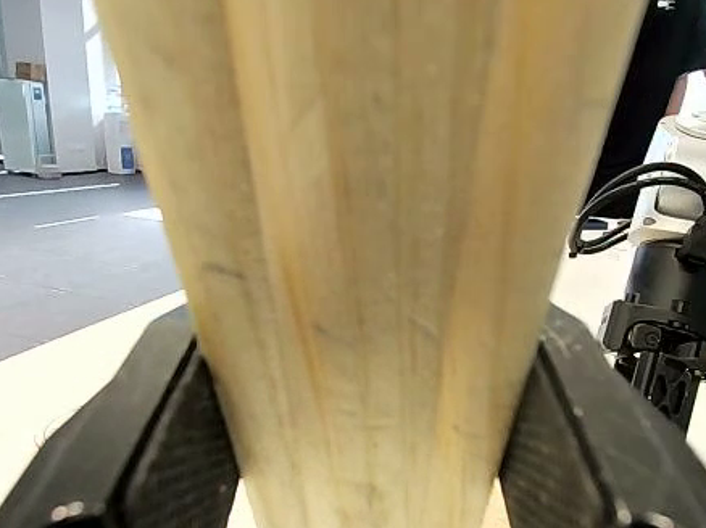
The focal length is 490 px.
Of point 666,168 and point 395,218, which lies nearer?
point 395,218

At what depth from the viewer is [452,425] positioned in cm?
6.5

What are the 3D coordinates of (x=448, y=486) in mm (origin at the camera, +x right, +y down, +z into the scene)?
(14, 34, 72)

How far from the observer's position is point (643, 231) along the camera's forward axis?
0.958ft

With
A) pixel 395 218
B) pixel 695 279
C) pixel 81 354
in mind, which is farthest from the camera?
pixel 81 354

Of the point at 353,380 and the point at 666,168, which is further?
the point at 666,168

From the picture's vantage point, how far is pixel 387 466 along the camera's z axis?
0.07 meters

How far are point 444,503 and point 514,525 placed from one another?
1.1 cm

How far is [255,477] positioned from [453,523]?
33 mm

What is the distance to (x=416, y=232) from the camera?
0.170 ft

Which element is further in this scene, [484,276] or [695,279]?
[695,279]

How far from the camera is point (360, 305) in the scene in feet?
0.18

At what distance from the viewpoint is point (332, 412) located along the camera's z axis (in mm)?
65

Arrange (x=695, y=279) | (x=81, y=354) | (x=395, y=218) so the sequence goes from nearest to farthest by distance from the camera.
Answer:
(x=395, y=218) → (x=695, y=279) → (x=81, y=354)

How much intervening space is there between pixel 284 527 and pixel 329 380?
37 mm

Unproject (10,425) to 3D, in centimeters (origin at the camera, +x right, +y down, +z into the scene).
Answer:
(-23.5, 11.2, 35.0)

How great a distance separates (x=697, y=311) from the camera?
26.4 centimetres

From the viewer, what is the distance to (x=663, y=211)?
290mm

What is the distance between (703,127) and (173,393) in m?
0.35

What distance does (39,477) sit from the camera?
54 mm

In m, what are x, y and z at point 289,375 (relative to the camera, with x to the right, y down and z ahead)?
(-0.008, 0.014, 0.063)
